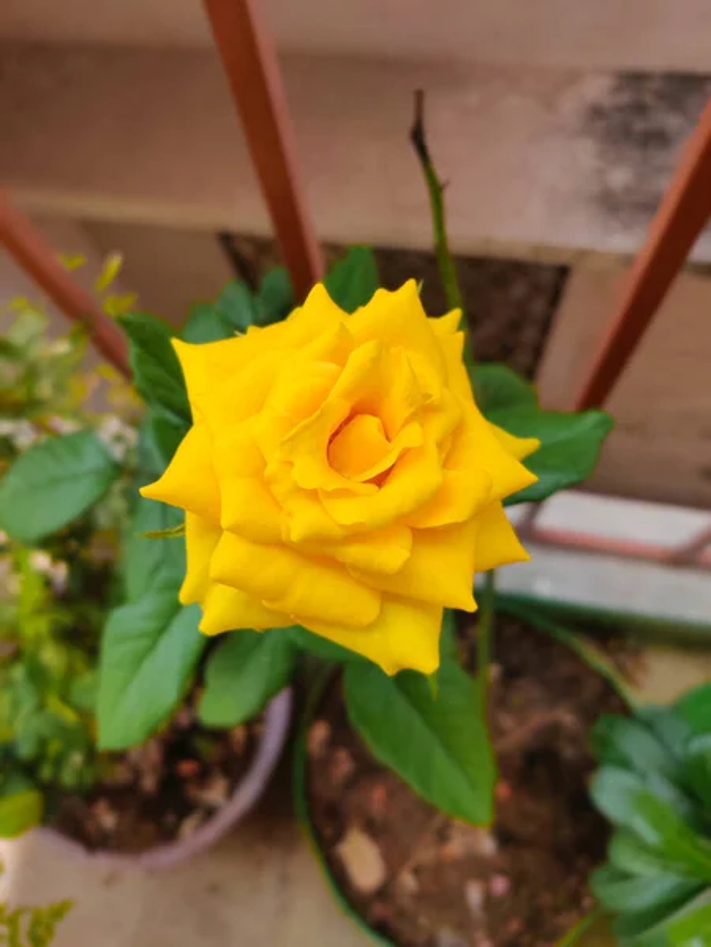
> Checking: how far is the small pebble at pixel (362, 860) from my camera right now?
55.9 centimeters
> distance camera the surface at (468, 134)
43.0 centimeters
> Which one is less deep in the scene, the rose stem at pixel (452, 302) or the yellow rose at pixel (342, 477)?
The yellow rose
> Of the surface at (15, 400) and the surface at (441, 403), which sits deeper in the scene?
The surface at (15, 400)
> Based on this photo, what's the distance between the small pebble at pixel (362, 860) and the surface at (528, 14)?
40.4 centimeters
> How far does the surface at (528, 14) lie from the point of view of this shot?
40.5 centimeters
